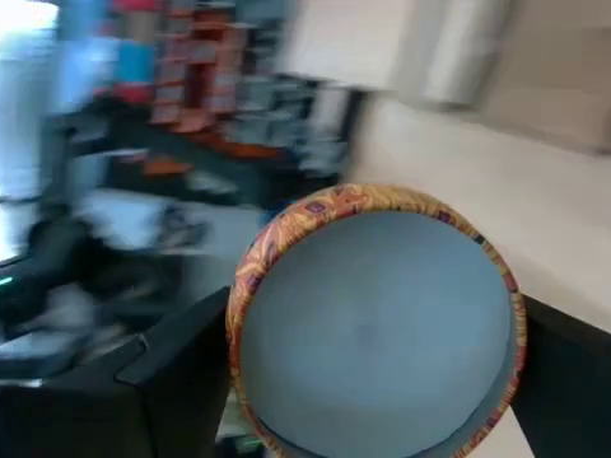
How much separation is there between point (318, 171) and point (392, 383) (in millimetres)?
618

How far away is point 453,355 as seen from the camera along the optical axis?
0.086 metres

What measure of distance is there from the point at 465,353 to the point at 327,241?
38 millimetres

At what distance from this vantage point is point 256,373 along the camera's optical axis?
3.31 inches

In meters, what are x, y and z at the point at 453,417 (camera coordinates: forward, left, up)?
(0.087, -0.032, -0.041)

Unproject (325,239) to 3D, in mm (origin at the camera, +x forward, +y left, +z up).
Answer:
(82, -4, -2)

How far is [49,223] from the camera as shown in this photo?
15.62 inches

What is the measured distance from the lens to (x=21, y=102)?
341.3 centimetres

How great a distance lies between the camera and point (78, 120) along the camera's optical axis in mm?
598

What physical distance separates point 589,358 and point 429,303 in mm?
29

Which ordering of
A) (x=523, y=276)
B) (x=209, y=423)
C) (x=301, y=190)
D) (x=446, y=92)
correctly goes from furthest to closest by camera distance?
(x=301, y=190) > (x=523, y=276) > (x=446, y=92) > (x=209, y=423)

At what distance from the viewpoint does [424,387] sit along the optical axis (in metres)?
0.087

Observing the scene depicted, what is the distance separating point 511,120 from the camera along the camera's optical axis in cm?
38.3

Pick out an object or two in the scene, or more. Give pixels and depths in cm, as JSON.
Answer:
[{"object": "small round candle tin", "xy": [374, 336], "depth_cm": 8.6}]

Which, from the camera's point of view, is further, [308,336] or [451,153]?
[451,153]

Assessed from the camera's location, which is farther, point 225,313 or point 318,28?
point 318,28

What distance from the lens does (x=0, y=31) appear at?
10.665ft

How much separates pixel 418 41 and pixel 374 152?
0.356 metres
